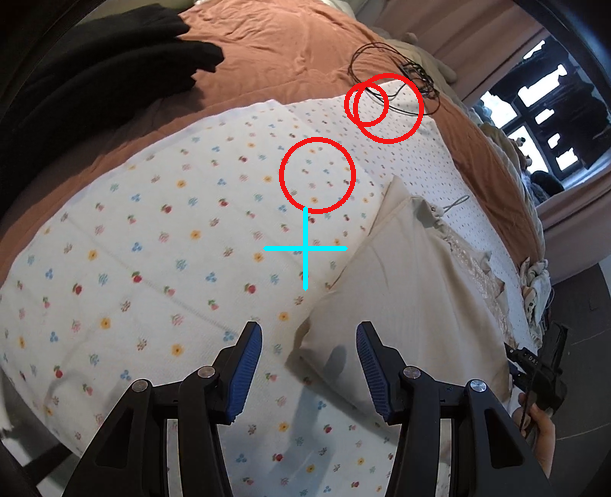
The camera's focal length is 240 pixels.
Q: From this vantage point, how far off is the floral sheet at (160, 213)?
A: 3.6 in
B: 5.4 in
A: B
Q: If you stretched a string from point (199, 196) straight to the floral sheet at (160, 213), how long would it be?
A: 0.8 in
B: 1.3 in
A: B
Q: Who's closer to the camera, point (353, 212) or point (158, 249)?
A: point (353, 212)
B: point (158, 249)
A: B
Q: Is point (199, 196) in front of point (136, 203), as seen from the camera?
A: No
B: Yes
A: A
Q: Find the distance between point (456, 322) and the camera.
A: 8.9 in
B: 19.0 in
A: A
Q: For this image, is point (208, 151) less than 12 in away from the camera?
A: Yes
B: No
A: A
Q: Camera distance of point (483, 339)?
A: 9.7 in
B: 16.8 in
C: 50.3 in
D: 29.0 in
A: A
